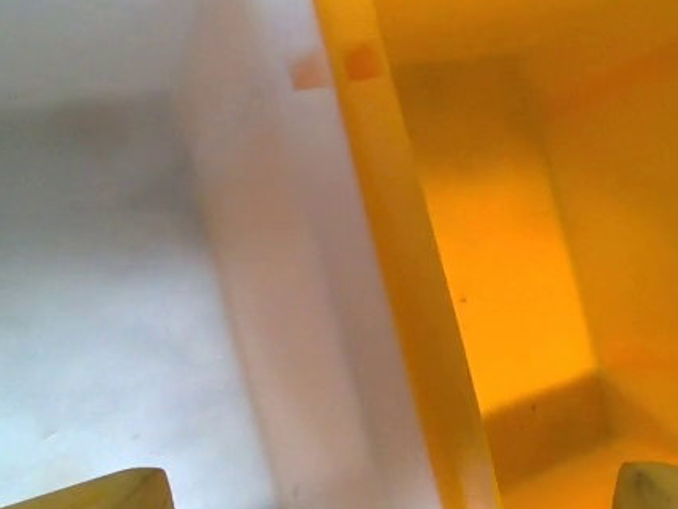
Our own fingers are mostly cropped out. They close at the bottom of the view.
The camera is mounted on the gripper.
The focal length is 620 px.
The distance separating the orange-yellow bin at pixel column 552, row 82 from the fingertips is 6in.
